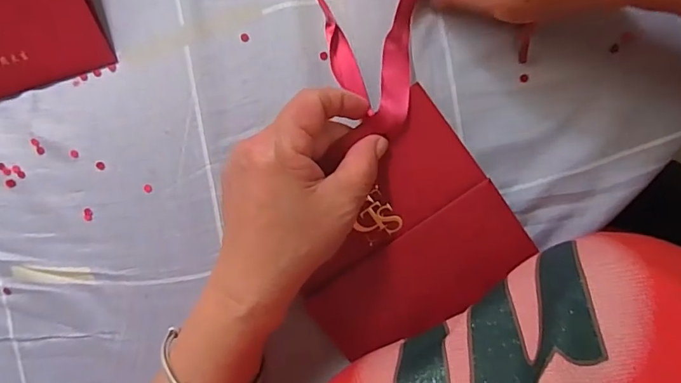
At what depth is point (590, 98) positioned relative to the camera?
29.0 centimetres

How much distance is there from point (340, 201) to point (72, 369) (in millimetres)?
238

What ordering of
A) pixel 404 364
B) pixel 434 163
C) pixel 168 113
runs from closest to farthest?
1. pixel 404 364
2. pixel 434 163
3. pixel 168 113

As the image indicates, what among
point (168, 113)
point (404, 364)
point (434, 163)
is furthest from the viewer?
point (168, 113)

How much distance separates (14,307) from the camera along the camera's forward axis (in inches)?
13.12

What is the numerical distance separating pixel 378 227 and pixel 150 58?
18.7 centimetres

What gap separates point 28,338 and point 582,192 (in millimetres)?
383

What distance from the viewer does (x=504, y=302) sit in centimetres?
25.6

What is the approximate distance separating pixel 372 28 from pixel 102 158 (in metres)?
0.198

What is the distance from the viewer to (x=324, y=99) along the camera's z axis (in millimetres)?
257

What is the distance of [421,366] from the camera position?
0.821 feet

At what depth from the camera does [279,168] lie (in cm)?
23.3

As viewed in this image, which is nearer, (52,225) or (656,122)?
(656,122)

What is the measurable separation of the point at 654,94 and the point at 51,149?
0.388 m

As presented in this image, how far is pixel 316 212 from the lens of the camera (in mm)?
240

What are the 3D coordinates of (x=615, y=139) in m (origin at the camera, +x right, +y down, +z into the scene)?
(0.167, -0.031, 0.290)

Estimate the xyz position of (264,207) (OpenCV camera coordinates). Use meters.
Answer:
(-0.037, 0.008, 0.234)

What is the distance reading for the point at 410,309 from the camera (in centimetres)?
29.2

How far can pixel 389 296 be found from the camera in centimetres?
29.4

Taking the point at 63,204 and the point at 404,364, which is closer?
the point at 404,364

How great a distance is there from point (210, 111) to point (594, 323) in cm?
24.8

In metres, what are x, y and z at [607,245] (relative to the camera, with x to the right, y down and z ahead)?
(0.139, 0.028, 0.249)

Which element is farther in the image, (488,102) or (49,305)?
(49,305)
